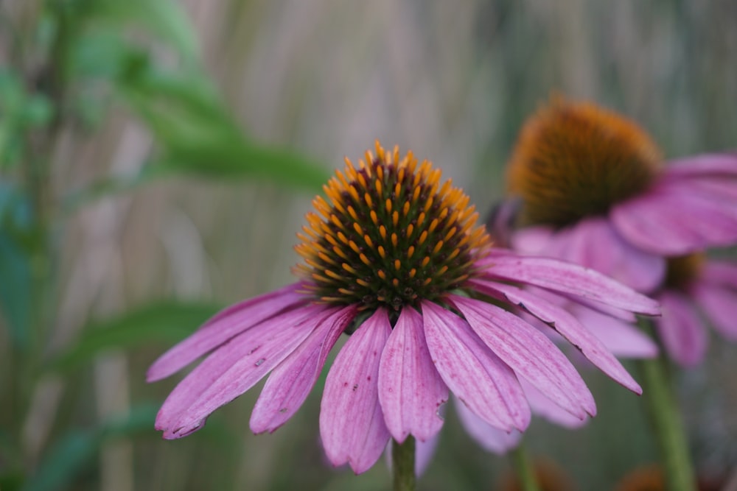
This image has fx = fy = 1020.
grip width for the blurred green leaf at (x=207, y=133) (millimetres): 21
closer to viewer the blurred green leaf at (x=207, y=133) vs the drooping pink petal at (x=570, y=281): drooping pink petal
